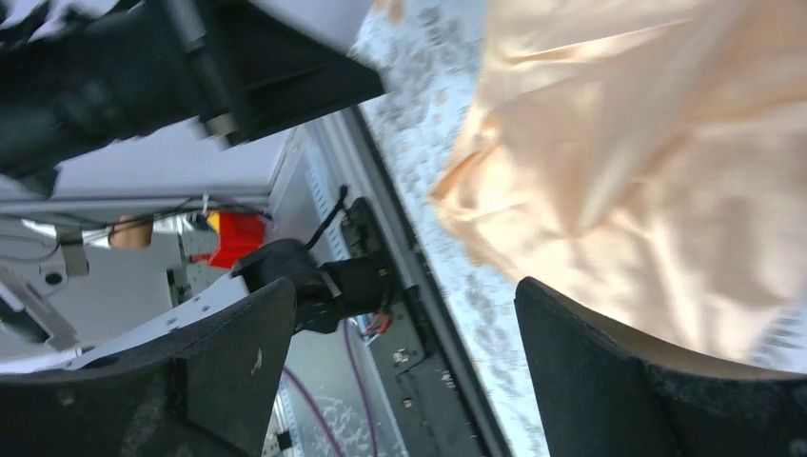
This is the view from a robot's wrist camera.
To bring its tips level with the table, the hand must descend 17.1 cm.
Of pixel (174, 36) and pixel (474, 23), pixel (474, 23) is lower.
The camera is 26.0 cm above the table.
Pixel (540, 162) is 0.0 cm above the table.
